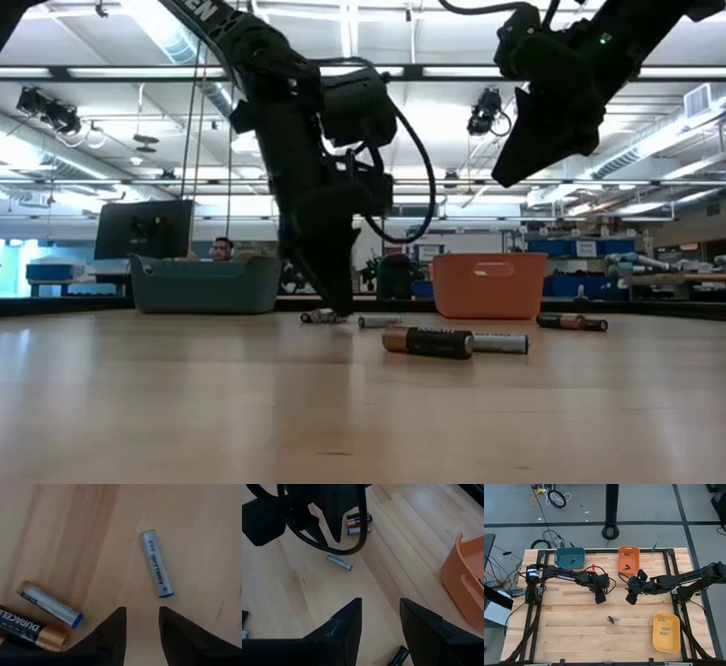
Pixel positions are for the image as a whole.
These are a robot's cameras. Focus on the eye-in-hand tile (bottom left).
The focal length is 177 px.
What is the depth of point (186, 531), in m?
0.12
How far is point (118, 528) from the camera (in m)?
0.12
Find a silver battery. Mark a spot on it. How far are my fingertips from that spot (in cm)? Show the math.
Where the fingertips would meet: at (141, 614), depth ≈ 11.0 cm
Silver battery: at (157, 564), depth ≈ 11.6 cm
Ahead = object depth - fingertip depth = 11.6 - 11.0 = 0.6 cm
Right of the fingertips ≈ 1.1 cm
Down from the fingertips ≈ -3.2 cm
Distance = sqrt(ahead^2 + right^2 + down^2) = sqrt(0.6^2 + 1.1^2 + (-3.2)^2) = 3.4 cm
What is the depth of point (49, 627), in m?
0.11
